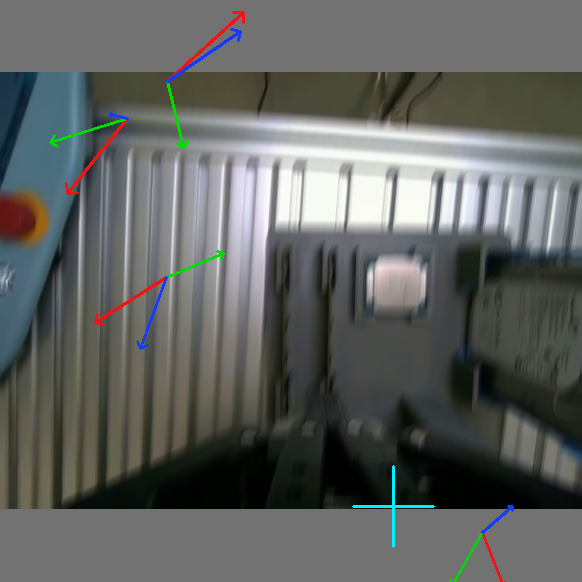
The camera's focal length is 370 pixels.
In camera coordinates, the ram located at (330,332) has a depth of 12 inches.
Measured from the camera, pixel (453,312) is 12 inches away.
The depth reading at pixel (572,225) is 13 inches.
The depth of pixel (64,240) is 12 inches.
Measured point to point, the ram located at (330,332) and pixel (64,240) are 9 inches apart.
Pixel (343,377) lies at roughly 12 inches from the camera.
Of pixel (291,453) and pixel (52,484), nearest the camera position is pixel (291,453).
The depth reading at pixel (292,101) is 44 inches.
